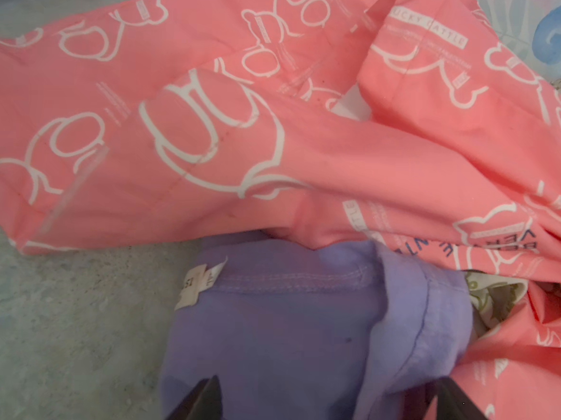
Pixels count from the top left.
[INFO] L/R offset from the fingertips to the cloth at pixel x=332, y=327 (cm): right: 0.3
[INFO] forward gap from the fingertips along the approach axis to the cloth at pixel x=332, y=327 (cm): 3.1
